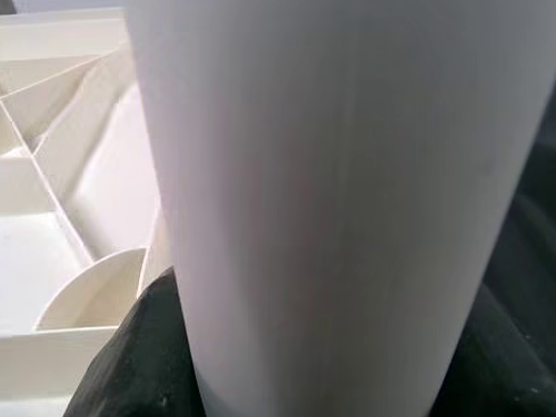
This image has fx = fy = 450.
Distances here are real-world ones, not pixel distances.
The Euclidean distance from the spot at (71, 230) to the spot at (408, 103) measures 18.5 cm.
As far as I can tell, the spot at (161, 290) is 6.7 cm from the camera.
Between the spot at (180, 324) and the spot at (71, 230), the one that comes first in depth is the spot at (180, 324).
